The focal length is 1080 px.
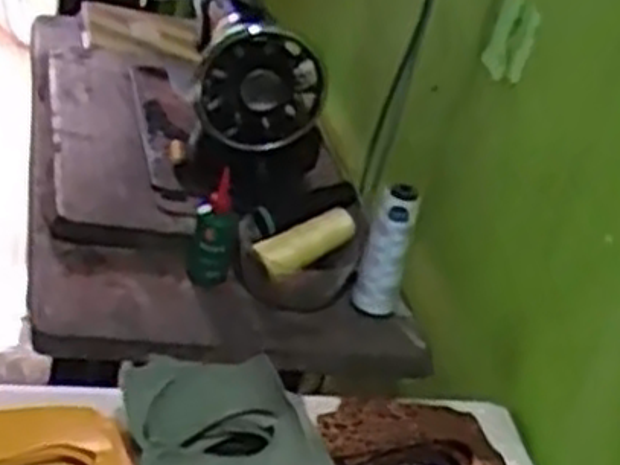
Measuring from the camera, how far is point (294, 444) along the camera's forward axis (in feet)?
2.599

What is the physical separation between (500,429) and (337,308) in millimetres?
219

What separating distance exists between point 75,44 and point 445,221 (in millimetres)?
598

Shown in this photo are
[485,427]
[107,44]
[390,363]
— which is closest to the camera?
[485,427]

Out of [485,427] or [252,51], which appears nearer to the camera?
[485,427]

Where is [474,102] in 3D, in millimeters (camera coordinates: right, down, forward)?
(168, -133, 1115)

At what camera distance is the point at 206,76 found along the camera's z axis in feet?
3.511

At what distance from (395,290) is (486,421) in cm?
19.6

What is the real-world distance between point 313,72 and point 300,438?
0.448m

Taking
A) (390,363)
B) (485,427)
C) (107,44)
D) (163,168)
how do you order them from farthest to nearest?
1. (107,44)
2. (163,168)
3. (390,363)
4. (485,427)

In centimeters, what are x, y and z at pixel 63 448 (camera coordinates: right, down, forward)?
(-18.2, 16.0, 78.6)

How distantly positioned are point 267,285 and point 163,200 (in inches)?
6.49

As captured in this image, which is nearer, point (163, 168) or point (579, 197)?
point (579, 197)

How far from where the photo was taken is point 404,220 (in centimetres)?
104.6

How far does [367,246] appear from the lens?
105.9 cm

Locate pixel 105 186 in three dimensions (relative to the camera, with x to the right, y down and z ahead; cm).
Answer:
(-21.7, -4.9, 113.5)

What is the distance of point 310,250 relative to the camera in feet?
3.472

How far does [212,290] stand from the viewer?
1070 millimetres

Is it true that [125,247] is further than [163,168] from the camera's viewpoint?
No

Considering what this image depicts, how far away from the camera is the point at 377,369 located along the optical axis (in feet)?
3.397

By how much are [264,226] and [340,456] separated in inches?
11.83

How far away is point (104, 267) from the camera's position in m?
1.037

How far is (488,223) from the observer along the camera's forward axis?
3.467ft
